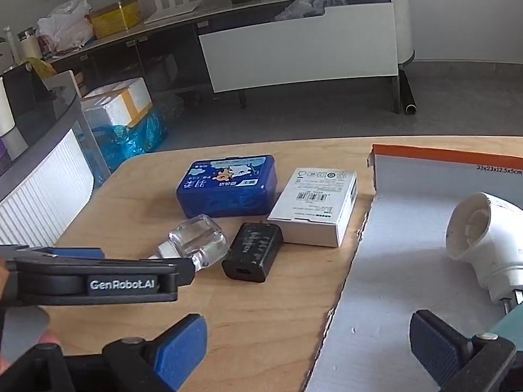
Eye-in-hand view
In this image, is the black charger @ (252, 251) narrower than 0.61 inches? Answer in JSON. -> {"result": false}
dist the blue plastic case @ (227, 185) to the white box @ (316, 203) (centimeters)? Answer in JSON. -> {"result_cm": 8.5}
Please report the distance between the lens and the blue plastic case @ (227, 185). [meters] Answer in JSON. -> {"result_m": 0.343}
